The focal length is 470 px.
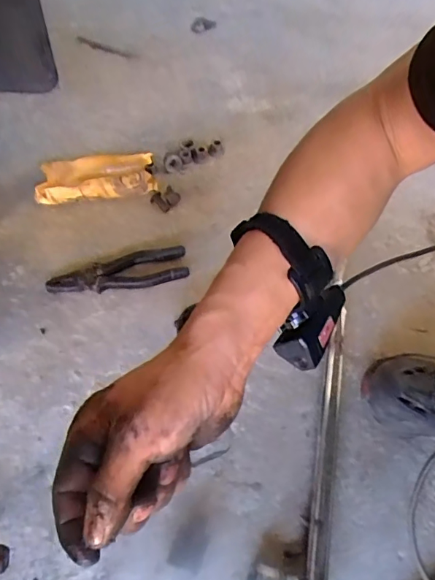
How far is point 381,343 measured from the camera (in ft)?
2.07

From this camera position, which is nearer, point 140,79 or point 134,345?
point 134,345

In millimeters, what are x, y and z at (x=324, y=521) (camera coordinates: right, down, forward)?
(112, 243, 497)

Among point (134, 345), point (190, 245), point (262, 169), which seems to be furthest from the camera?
point (262, 169)

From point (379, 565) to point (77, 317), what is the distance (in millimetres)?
455

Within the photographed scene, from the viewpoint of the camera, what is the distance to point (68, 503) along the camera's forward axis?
276 millimetres

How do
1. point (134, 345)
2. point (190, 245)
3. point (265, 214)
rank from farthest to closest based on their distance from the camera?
point (190, 245)
point (134, 345)
point (265, 214)

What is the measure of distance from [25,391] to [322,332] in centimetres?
39.1

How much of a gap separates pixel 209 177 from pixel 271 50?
475 mm

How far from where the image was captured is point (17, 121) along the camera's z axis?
0.83 metres

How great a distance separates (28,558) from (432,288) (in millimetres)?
613

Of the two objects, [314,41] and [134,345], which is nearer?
[134,345]

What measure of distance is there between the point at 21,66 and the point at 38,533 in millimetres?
472

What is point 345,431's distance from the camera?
0.56 m

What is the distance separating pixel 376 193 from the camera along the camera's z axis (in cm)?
35.2

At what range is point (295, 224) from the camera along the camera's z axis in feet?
1.08

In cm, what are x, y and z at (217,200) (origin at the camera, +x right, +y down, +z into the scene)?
(-0.1, -14.2, 75.4)

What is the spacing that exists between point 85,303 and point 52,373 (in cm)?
10.5

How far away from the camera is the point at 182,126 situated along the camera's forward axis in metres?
0.86

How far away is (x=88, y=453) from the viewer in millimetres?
279

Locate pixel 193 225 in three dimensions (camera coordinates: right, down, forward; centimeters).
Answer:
(-3.7, -9.8, 71.9)

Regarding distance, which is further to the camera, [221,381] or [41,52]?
[41,52]

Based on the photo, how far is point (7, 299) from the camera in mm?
644
